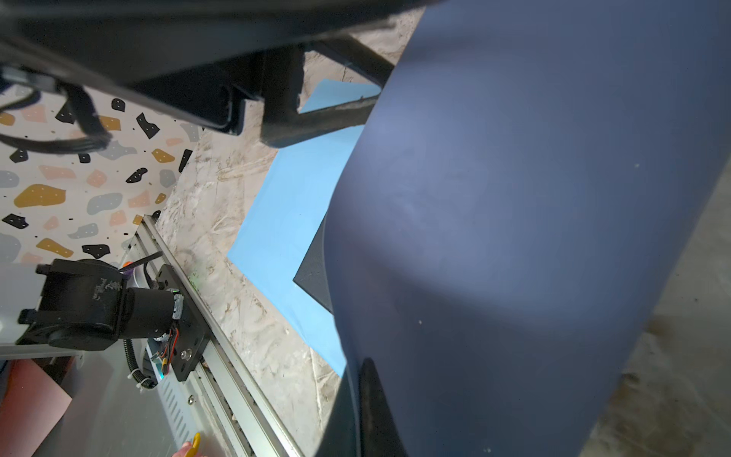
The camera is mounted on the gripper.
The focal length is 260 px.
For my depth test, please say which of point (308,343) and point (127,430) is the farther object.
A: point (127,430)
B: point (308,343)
A
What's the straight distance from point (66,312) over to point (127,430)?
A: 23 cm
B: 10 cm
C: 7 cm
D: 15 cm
A
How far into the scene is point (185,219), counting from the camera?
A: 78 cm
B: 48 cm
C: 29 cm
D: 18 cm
B
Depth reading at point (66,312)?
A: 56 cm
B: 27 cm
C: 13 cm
B
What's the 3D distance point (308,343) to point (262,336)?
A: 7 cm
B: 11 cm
A
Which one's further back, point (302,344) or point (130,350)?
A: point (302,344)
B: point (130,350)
B
